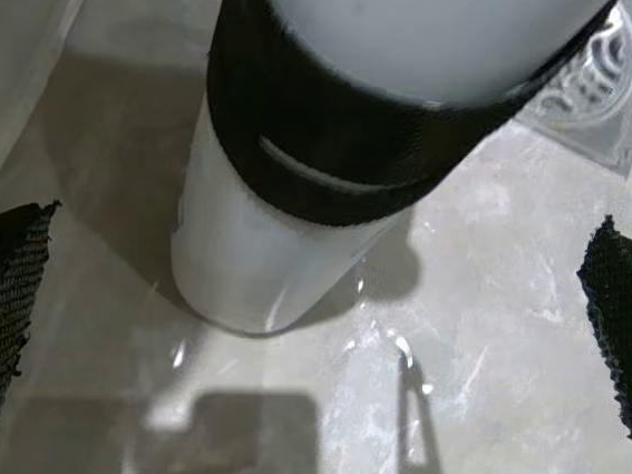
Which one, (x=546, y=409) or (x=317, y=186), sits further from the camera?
(x=546, y=409)

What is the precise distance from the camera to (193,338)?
0.892 ft

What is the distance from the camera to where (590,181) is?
331 mm

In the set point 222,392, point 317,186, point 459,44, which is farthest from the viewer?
point 222,392

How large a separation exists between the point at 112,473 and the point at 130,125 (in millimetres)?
139

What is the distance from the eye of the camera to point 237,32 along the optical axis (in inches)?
4.84

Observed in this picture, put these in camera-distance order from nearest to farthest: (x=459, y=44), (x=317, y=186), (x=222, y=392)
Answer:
(x=459, y=44), (x=317, y=186), (x=222, y=392)

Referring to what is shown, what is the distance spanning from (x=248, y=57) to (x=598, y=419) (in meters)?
0.239

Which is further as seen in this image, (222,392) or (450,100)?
(222,392)

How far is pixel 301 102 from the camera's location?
117 millimetres

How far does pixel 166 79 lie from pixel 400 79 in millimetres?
214

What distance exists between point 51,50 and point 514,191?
0.206m

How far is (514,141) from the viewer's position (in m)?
0.330

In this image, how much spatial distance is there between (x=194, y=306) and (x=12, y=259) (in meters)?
0.169

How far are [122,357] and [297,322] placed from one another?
69 mm

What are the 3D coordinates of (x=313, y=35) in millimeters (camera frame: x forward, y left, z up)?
(105, 1, 29)

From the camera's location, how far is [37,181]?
27.6cm

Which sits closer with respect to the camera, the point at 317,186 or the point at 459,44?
the point at 459,44

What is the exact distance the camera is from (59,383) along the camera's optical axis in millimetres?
255

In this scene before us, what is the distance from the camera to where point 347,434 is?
0.274m

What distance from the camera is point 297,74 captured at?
11.3 centimetres

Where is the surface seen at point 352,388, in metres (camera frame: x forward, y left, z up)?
(0.280, -0.013, -0.059)

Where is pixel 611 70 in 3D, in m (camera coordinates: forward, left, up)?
(0.353, -0.137, 0.078)
